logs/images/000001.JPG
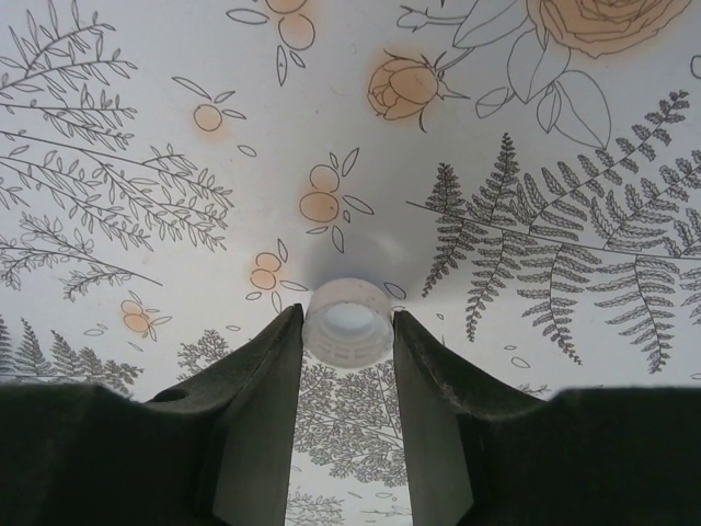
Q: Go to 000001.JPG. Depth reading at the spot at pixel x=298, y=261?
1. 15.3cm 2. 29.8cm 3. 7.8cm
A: 1.
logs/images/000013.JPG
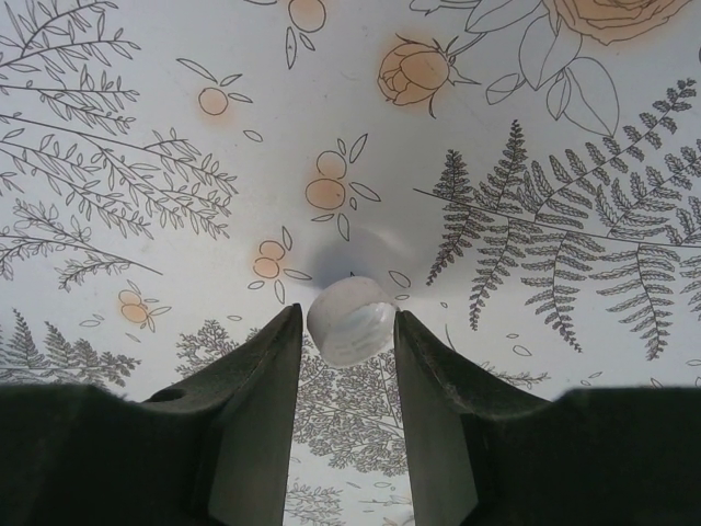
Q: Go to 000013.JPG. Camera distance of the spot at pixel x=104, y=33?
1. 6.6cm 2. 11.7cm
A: 2.
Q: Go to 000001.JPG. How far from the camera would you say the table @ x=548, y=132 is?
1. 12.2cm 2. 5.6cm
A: 1.
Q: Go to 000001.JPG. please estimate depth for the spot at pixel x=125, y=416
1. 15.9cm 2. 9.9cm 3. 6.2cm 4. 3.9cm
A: 4.
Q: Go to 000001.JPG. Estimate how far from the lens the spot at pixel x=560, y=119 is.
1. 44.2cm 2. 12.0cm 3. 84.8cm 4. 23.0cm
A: 2.
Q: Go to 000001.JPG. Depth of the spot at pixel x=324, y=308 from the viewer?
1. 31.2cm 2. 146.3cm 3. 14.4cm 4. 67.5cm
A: 3.
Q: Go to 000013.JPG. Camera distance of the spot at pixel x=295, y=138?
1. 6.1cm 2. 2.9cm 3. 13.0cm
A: 3.
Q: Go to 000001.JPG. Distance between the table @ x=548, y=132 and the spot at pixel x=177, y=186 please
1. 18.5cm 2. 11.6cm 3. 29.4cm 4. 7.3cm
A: 2.
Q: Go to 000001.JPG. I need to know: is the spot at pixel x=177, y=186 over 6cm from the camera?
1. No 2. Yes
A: 2.
